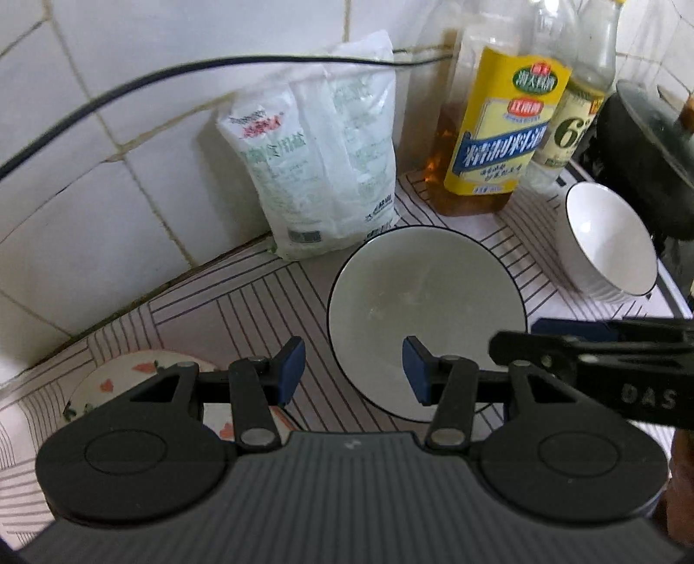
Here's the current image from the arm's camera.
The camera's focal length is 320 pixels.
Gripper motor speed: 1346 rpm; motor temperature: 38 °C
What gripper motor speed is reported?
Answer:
1346 rpm
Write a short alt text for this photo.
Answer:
A black gripper over a kitchen counter with white dishes, a plastic packet and bottles.
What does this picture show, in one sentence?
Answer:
It shows a black gripper in front of a round white dish on a striped surface, with a packet, bottles, a bowl and a pot around it.
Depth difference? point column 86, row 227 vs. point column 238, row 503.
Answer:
~4.5 inches
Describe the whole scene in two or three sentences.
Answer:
A black gripper reaches over a kitchen surface with a striped covering, where a round white dish with a dark rim sits near the middle. Behind it are a white plastic packet and bottles, one holding brown liquid with a yellow and blue label, against a white tiled wall. A white bowl and a dark pot are on the right, and a plate with a red pattern is partly hidden at the lower left.
